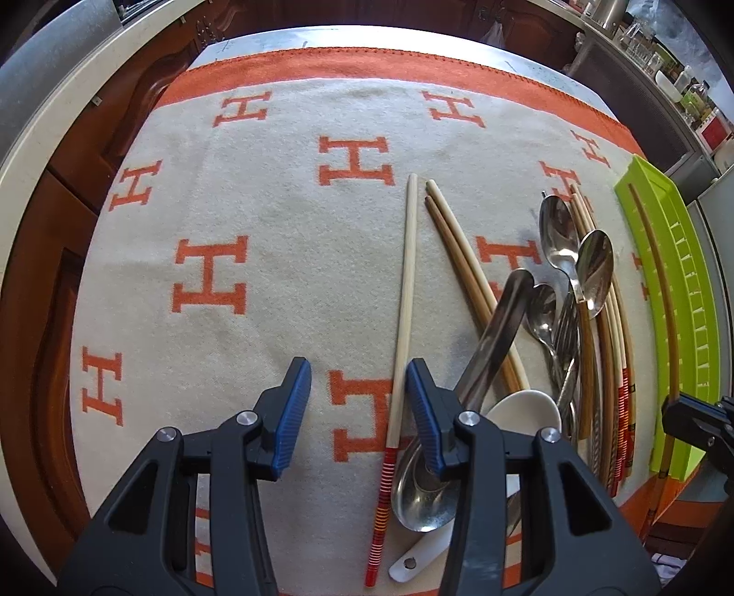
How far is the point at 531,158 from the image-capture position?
18.1 centimetres

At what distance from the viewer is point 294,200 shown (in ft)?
0.51

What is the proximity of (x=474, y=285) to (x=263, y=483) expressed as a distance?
148 millimetres

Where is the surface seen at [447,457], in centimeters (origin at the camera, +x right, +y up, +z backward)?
(2.5, -4.8, -6.6)

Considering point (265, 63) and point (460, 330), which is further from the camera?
point (265, 63)

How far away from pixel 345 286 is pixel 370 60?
23.9 cm

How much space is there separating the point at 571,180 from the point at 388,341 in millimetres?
210

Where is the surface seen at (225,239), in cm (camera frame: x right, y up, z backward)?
(-7.6, 2.8, -14.6)

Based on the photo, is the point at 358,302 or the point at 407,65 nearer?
the point at 358,302

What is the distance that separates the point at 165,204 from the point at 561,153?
1.073ft

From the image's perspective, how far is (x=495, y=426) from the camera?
7.1cm

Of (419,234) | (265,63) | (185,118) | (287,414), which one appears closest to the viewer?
(287,414)

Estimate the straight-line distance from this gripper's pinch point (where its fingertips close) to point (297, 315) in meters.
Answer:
0.04

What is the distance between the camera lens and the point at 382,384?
0.417 ft

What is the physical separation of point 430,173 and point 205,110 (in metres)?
0.20

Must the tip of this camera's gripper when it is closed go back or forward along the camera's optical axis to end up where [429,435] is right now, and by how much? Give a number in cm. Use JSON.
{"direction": "back", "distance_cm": 5.3}

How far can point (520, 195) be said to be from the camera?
0.17 meters

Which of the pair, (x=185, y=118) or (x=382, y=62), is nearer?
(x=185, y=118)

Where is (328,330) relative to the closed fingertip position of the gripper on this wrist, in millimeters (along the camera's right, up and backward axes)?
(-15, 14, -3)

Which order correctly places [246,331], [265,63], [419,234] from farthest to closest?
[265,63] > [419,234] > [246,331]

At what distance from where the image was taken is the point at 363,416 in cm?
12.2

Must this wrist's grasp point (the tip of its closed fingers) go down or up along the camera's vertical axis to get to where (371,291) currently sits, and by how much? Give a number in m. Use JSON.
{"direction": "up", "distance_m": 0.033}

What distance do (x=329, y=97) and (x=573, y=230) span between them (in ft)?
0.66

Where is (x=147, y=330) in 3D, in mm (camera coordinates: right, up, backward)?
(-122, -24, -128)

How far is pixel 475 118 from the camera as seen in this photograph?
0.19m

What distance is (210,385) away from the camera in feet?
0.40

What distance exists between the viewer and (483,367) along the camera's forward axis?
0.351 feet
